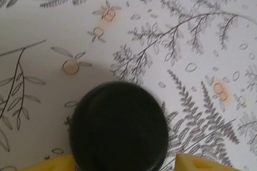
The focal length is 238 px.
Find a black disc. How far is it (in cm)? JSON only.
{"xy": [118, 133], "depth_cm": 10.0}
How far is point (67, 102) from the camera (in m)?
0.116
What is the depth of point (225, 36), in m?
0.189
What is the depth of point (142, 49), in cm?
14.7
